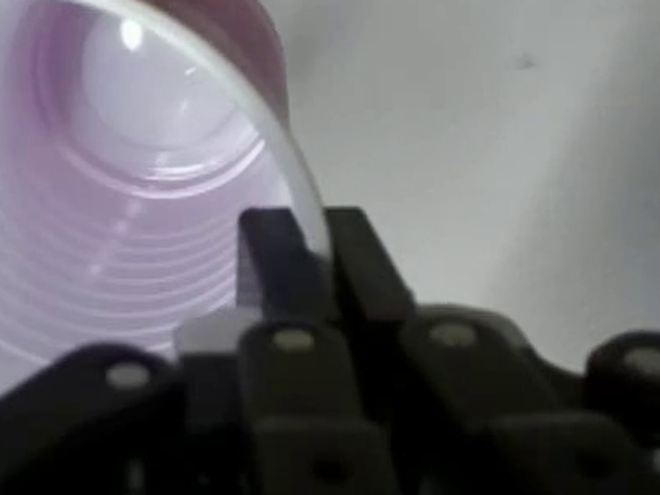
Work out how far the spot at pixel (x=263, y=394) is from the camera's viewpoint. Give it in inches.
4.7 inches
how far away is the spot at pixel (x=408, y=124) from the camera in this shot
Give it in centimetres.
31.2 centimetres
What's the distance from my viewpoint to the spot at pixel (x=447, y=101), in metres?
0.310 metres
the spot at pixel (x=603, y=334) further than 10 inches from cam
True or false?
true
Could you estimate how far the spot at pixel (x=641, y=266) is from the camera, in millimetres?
334 millimetres
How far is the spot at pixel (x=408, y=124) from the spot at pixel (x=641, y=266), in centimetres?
7.3 centimetres
